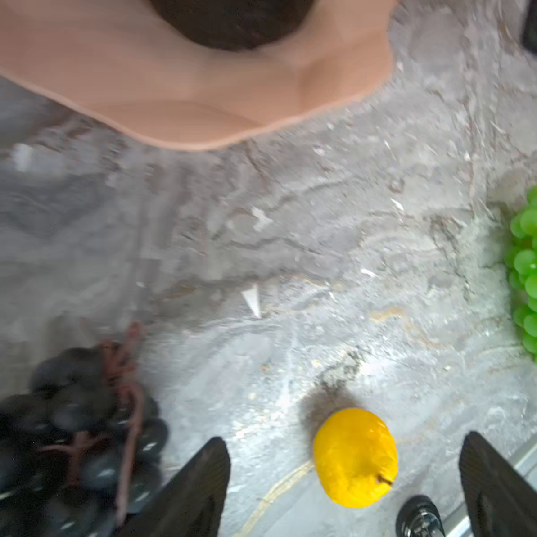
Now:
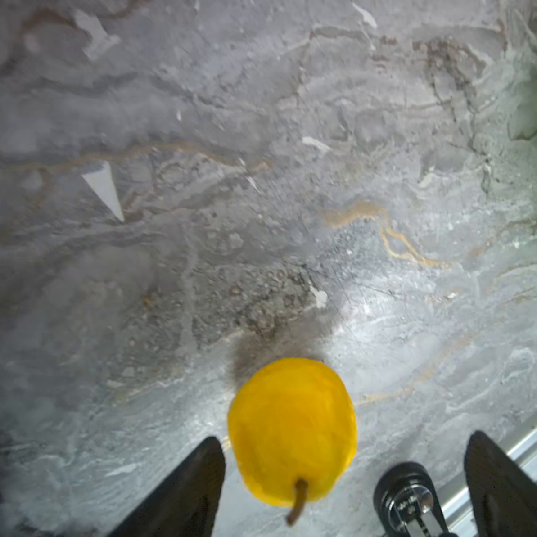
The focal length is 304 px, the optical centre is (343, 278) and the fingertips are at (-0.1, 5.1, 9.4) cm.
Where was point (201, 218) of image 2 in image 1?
[302, 316]
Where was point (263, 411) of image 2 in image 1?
[346, 438]
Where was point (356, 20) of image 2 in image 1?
[392, 206]
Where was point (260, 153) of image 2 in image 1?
[337, 278]
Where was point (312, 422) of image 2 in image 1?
[377, 445]
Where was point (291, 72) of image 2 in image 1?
[357, 234]
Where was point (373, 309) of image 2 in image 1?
[398, 376]
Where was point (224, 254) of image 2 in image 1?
[312, 338]
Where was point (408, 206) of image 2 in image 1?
[419, 309]
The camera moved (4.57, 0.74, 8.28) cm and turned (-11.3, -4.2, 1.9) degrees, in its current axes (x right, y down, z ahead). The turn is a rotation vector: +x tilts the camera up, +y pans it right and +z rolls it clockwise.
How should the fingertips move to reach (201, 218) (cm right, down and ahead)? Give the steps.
Match in image 1: (302, 316)
Lens distortion: small
Without the rotation = (302, 316) rotated by (11.3, 4.2, -1.9) degrees = (325, 257)
Disparity in x = 325 − 201 = 124 px
Pixels from centre = 325 − 343 = -18 px
Depth = (focal length × move right − pixels from centre × move ahead) / disparity = (304 × 4.57 − (-18) × 8.28) / 124 = (1389.28 − (-149.04)) / 124 = 1538.32 / 124 = 12.4 cm
Right of the camera = (x − centre x) × depth / focal length = (201 − 343) × 12.4 / 304 = -5.8 cm
Down from the camera = (y − centre y) × depth / focal length = (218 − 278) × 12.4 / 304 = -2.4 cm
Offset = (right, down, depth) − fingertips = (-5.8, -2.4, 12.4) − (-0.1, 5.1, 9.4) = (-5.7, -7.5, 3.0) cm
If I closed now, would that point be between the fingertips? no
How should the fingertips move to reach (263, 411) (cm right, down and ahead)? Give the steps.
Match in image 1: (346, 438)
Lens distortion: small
Without the rotation = (346, 438) rotated by (11.3, 4.2, -1.9) degrees = (371, 368)
Disparity in x = 371 − 263 = 108 px
Pixels from centre = 371 − 343 = 28 px
Depth = (focal length × move right − pixels from centre × move ahead) / disparity = (304 × 4.57 − 28 × 8.28) / 108 = (1389.28 − 231.84) / 108 = 1157.44 / 108 = 10.7 cm
Right of the camera ≈ -2.8 cm
Down from the camera ≈ 4.4 cm
Offset = (right, down, depth) − fingertips = (-2.8, 4.4, 10.7) − (-0.1, 5.1, 9.4) = (-2.7, -0.7, 1.3) cm
If I closed now, would that point be between the fingertips? no
